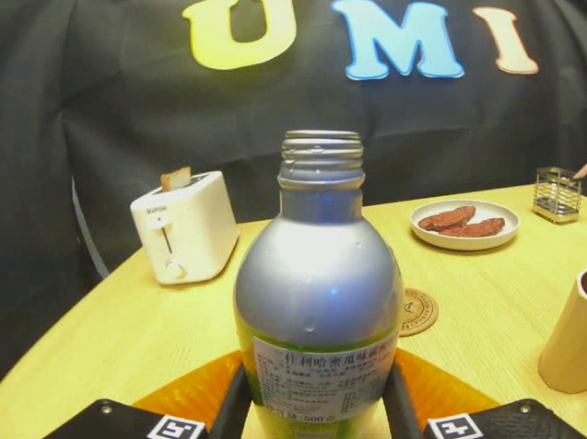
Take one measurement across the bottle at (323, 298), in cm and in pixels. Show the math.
Actual size ≈ 5.6 cm
Edges: (234, 298), (402, 298)
Size in the image = 402 - 234 = 168 px
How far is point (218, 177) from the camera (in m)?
0.50
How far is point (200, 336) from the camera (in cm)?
31.1
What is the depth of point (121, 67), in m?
0.57
